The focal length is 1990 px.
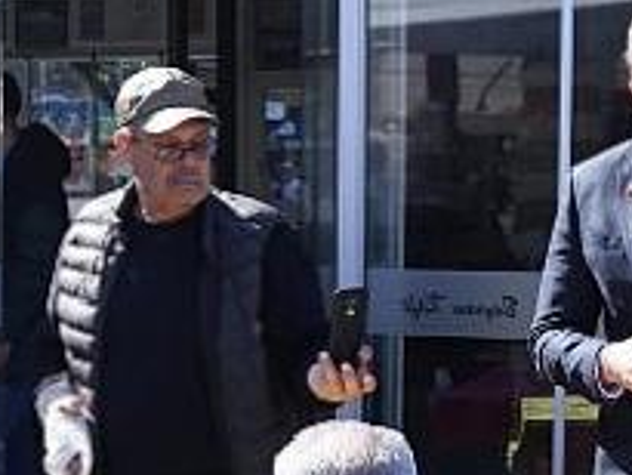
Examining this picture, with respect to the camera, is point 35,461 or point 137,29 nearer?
point 35,461

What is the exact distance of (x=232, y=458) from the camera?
4.17 meters

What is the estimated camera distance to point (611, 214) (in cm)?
387

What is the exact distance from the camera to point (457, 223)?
5.75 metres

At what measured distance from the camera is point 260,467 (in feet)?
13.7

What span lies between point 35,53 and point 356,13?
281 cm

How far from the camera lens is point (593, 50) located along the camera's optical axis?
584cm

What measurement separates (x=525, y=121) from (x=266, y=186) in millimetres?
2473

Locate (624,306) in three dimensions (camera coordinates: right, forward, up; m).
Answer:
(0.58, 3.84, -0.13)

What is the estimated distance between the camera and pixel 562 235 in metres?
4.02

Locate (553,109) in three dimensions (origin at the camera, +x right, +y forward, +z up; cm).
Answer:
(68, 589, 37)

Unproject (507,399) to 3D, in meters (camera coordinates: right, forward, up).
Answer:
(0.53, 5.59, -0.45)

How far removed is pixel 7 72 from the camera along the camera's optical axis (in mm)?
6254

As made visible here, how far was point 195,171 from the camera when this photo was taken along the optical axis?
13.8 feet

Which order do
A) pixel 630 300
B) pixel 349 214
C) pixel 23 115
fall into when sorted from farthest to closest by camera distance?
pixel 23 115
pixel 349 214
pixel 630 300

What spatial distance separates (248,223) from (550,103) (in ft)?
6.16

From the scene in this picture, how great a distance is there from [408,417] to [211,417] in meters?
1.54

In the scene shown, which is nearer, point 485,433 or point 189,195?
point 189,195

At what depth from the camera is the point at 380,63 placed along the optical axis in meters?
5.65

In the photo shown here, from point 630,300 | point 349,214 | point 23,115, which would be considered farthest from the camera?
point 23,115

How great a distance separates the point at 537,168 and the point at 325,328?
169cm

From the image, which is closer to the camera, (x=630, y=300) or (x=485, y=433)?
(x=630, y=300)

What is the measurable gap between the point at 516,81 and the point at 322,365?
2.14 metres
